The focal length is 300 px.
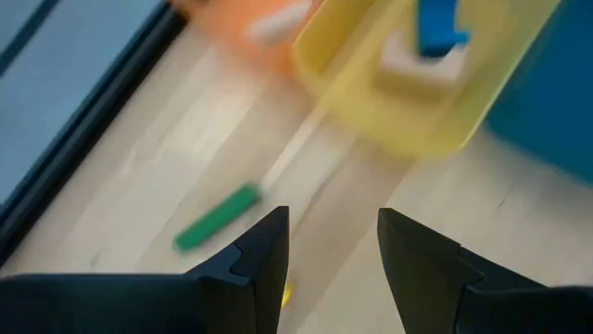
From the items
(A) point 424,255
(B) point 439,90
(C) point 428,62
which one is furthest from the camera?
(B) point 439,90

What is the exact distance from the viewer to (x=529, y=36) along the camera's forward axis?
0.20 m

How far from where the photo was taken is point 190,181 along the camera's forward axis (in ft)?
0.86

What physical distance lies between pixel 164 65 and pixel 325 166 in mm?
177

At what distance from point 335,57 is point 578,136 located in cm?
20.5

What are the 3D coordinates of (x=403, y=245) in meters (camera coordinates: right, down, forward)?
(0.029, 0.021, 0.082)

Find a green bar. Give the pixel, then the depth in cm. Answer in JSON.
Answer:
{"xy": [218, 218], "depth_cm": 23.0}

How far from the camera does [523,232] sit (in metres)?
0.23

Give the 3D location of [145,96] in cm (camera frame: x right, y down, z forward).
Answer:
(-14.2, -6.7, 27.5)

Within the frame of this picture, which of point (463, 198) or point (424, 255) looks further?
point (463, 198)

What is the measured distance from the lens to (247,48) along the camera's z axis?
0.27 meters

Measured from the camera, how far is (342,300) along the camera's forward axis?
0.24 meters

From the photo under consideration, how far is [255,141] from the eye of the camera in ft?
0.85

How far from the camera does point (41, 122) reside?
0.32m

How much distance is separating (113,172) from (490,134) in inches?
12.83

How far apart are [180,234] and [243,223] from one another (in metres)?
0.06

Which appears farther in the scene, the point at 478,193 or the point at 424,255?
the point at 478,193

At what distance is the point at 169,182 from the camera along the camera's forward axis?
262mm
